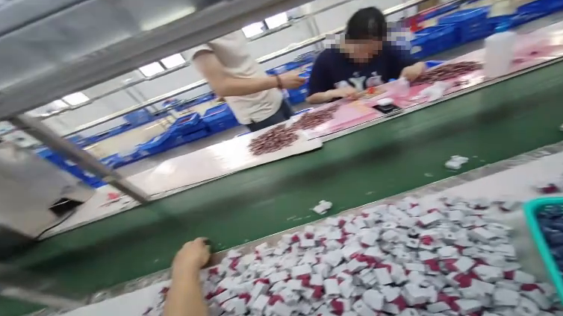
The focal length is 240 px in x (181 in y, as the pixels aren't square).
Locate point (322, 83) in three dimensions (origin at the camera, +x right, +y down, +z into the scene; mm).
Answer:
(203, -475, 1220)

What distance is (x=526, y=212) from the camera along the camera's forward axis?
0.29 meters

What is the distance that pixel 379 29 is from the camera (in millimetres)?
984

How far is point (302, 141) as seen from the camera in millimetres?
875

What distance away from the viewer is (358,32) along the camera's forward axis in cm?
98.8

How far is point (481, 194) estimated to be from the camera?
38.4 centimetres

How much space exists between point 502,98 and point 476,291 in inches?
30.34

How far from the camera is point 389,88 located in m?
0.99

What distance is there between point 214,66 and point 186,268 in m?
0.99

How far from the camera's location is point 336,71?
47.43 inches

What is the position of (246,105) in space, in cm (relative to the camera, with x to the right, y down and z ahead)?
(-17.5, -35.4, 132.4)

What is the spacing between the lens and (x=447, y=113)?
0.72m

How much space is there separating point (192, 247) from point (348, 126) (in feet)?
2.29

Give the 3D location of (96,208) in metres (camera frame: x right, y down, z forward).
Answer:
(-0.822, 0.309, 1.096)

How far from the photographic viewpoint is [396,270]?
26.8 centimetres

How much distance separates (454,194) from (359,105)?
716 mm
